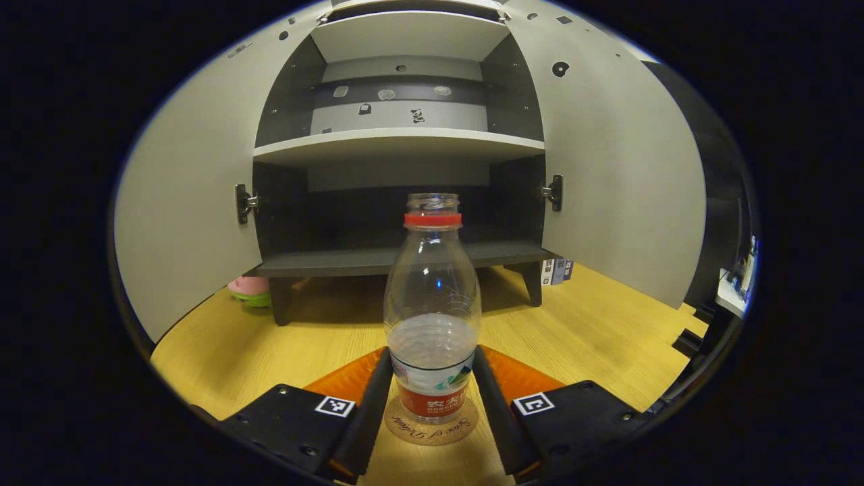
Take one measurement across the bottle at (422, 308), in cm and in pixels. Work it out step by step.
Physical span: about 5.3 cm
Endpoints: (384, 308), (480, 308)
Apparent span = 480 - 384 = 96 px
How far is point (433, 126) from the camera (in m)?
0.49
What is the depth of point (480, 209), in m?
0.53
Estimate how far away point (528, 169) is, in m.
0.34
